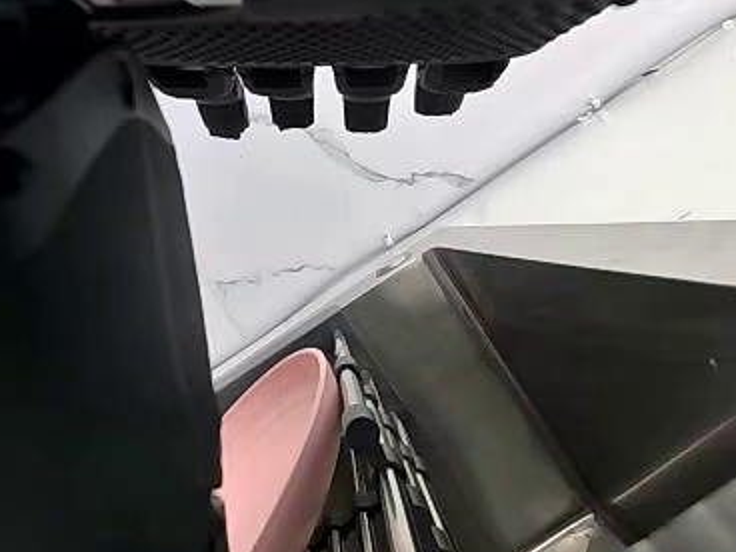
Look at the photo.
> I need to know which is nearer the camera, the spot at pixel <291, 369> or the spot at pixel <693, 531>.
spot at pixel <693, 531>
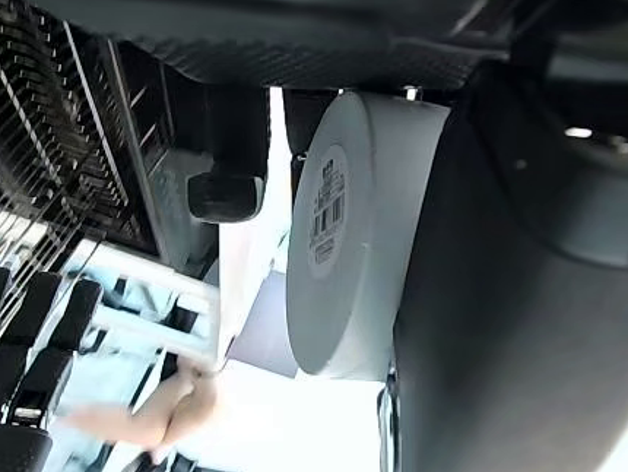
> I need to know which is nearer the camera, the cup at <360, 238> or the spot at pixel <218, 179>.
cup at <360, 238>
